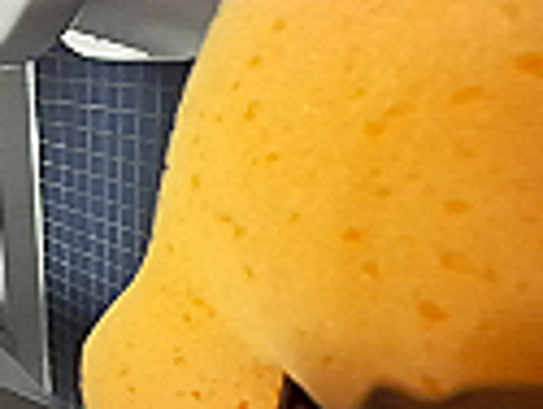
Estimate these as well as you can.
Operator: Which one is more distant from the lens: the point at (10, 267) or the point at (119, 71)?
Robot: point at (10, 267)
Operator: Tell me the distance between the camera and the point at (45, 211). In centimetres, please. A rough figure will do. Leave out the unit.
Robot: 97
Operator: am i right that the point at (19, 324) is further from camera than the point at (58, 128)
Return a boolean.
Robot: true
Operator: Is the point at (154, 128) in excess of 90cm from the lens? Return a boolean.
Robot: false
Operator: What's the 3D distance the point at (19, 324) to the point at (58, 128) in centimetres? A rough figure will do. Leave out the unit.
Robot: 56
Operator: Distance of the point at (175, 80) from the lens in centimetres? A rough figure will do. Leave out the unit.
Robot: 69
